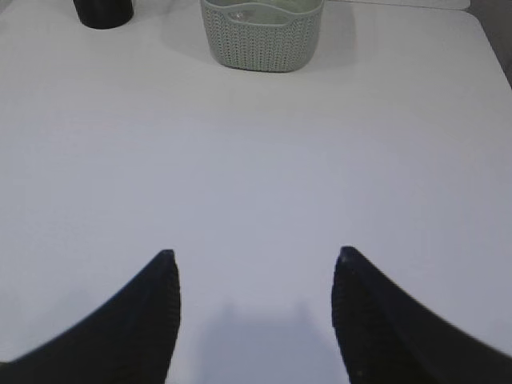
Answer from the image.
Input: Sideways distance, fingertips to the woven basket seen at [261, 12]? Answer in cm.
Output: Right by 1.6 centimeters
Input: Determine the axial distance between the fingertips and the woven basket. Answer in cm.
Output: 38.5 centimeters
